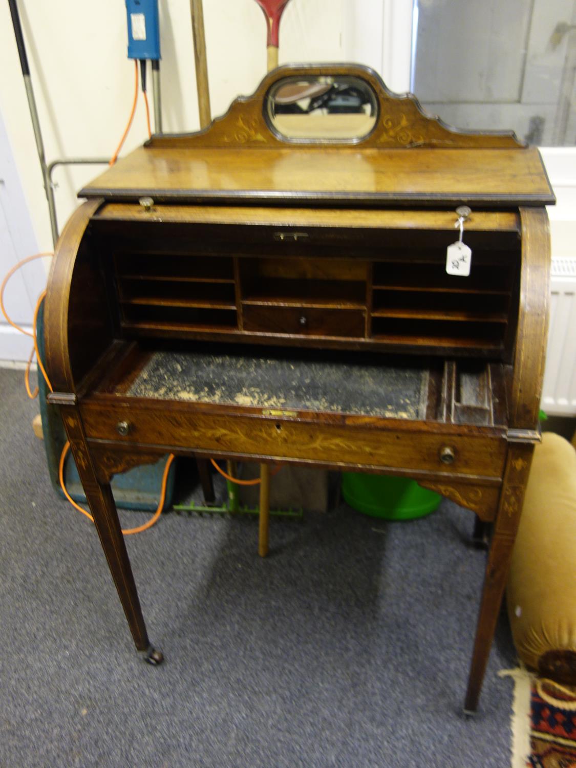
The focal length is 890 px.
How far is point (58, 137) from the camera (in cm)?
214.8
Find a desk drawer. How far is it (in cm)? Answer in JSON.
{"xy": [296, 439], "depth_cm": 144.7}
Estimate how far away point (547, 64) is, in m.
1.932
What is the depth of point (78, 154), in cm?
216.2
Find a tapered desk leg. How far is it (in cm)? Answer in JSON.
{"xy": [498, 563], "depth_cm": 146.4}
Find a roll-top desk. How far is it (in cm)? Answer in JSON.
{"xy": [308, 305], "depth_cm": 150.2}
